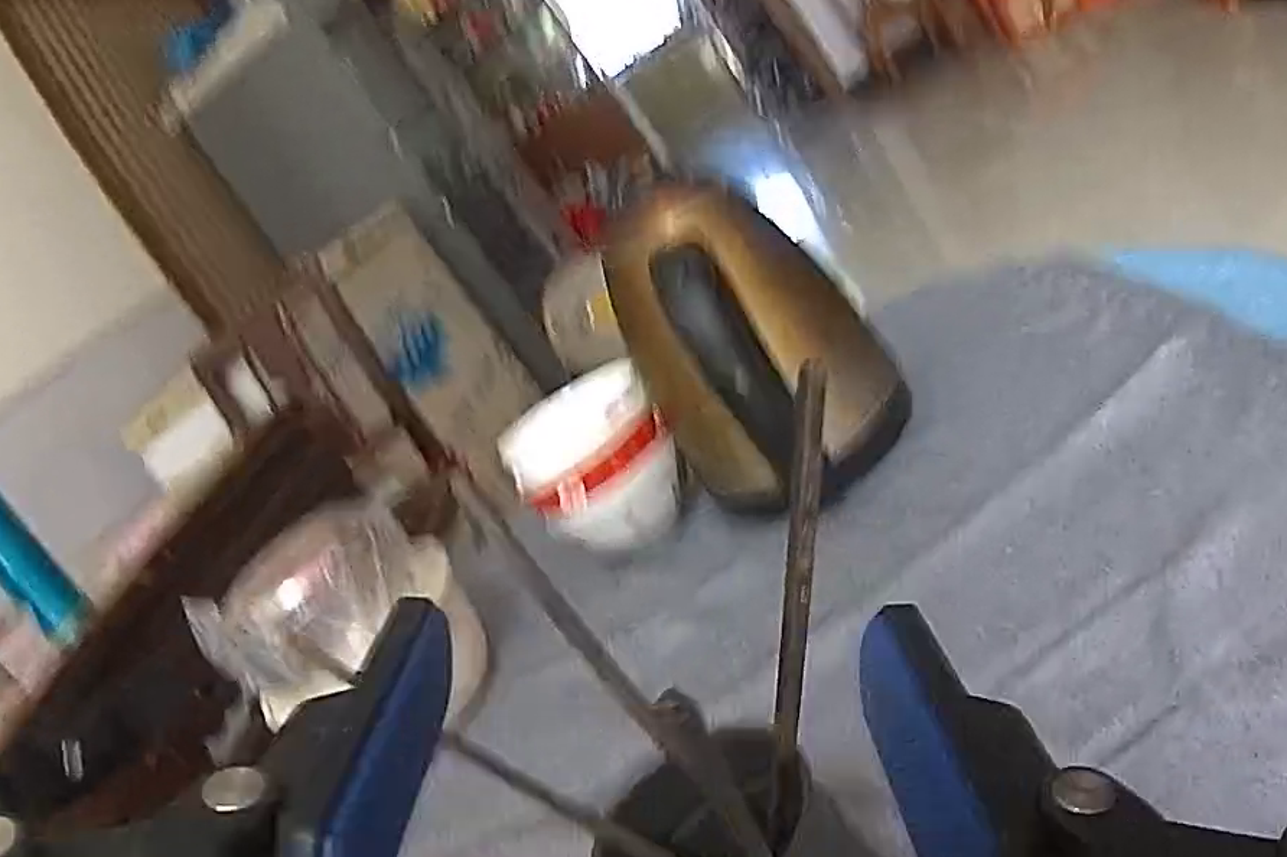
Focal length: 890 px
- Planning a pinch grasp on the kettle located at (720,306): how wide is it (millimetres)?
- Approximately 136 mm.
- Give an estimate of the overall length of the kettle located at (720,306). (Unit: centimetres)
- close to 21.1 cm
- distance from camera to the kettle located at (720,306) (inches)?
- About 18.0 in from the camera.
